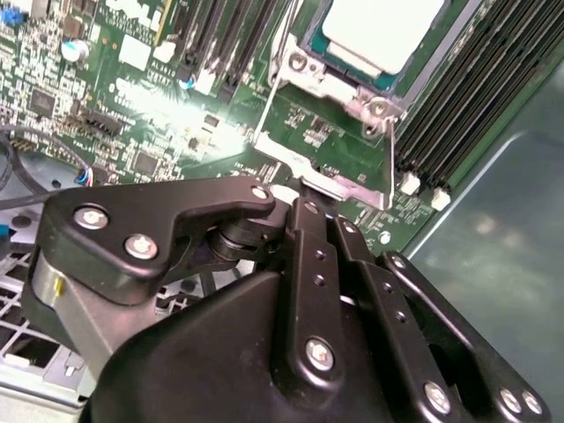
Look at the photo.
**Determine whether the thin silver cpu cover at pixel column 348, row 87 is positioned at a distance of less than 110 millimeters from the camera.**
No.

**Compute the depth of the small flat square cpu at pixel column 383, row 26 in camera coordinates. [millimetres]**
154 millimeters.

**Tell me how far into the scene the point at column 481, row 322 sits, measured from the camera. [millimetres]**
152 millimeters.

**Guess how far the point at column 61, row 167 is from the lens. [millimetres]**
209 millimeters.

**Is the point at column 21, row 121 nearer the camera than the point at column 292, row 263 is?**
No.

**What margin of depth does the point at column 17, row 367 have over the point at column 257, row 300 in millimetres?**
82 millimeters.

**What's the depth of the point at column 55, row 167 in this frame in millimetres?**
209 millimeters.

